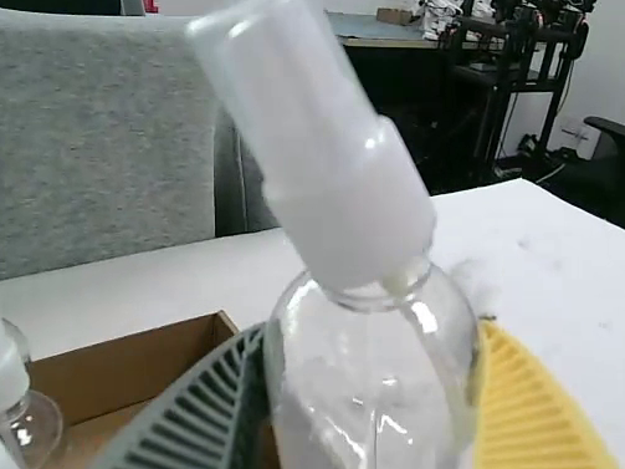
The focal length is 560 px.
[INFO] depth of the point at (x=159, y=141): 506 mm
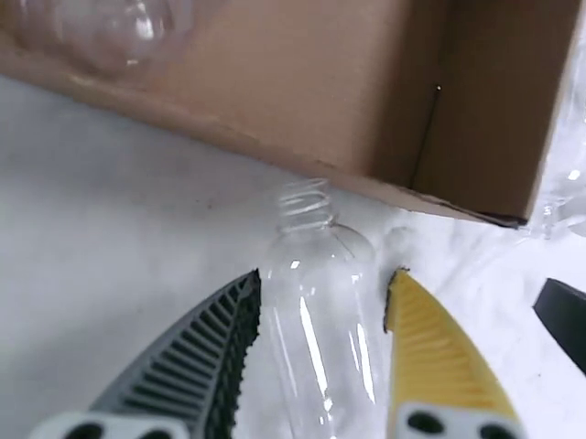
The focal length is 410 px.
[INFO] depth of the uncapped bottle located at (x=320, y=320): 165 mm
